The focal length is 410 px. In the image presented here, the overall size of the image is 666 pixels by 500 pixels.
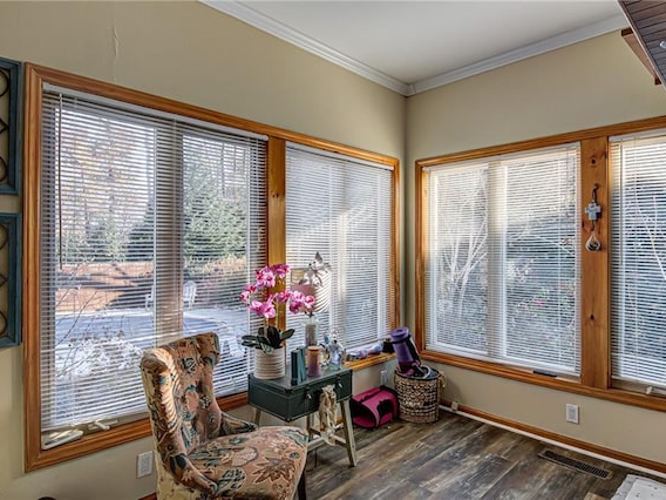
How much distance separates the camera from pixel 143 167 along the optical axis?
226 centimetres

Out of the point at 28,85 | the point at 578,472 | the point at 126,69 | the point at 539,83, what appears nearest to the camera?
the point at 28,85

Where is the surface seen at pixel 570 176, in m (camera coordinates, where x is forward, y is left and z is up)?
(3.11, -1.79, 0.55)

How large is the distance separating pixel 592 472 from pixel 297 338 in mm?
2158

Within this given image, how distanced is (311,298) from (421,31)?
2.10m

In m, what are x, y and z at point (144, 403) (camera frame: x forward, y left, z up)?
(2.25, 1.06, -0.86)

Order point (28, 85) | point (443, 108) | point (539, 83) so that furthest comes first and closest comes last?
point (443, 108), point (539, 83), point (28, 85)

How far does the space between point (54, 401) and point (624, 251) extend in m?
3.59

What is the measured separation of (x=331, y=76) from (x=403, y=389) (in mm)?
2693

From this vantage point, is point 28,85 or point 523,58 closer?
point 28,85

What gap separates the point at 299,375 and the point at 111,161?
5.33 feet

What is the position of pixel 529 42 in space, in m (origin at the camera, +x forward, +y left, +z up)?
(3.18, -1.52, 1.60)

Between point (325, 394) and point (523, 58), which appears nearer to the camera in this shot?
point (325, 394)

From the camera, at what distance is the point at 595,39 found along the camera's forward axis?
9.67ft

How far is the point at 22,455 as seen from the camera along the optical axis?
1.83 metres

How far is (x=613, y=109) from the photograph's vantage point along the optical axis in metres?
2.88

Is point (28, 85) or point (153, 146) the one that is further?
point (153, 146)

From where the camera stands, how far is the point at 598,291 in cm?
294

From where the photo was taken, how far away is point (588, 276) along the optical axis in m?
2.99

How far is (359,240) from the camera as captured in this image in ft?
12.0

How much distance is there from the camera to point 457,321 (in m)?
3.75

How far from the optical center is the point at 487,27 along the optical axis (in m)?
2.94

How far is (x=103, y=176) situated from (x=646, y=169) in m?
3.40
